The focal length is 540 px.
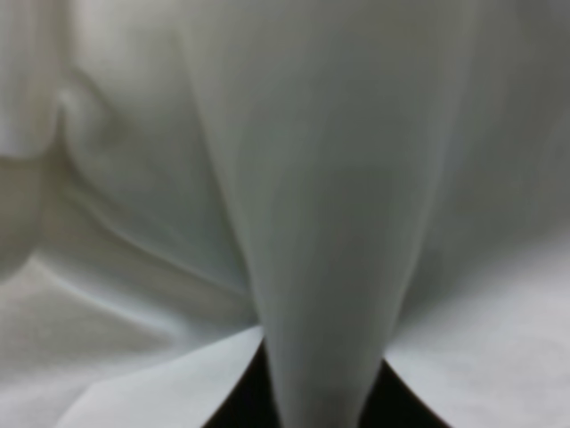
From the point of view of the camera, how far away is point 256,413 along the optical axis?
0.082 metres

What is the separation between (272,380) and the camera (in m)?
0.092

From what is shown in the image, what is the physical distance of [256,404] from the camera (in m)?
0.085

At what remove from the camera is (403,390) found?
3.46 inches

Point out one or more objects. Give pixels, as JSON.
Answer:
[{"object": "white short sleeve", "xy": [321, 267]}]
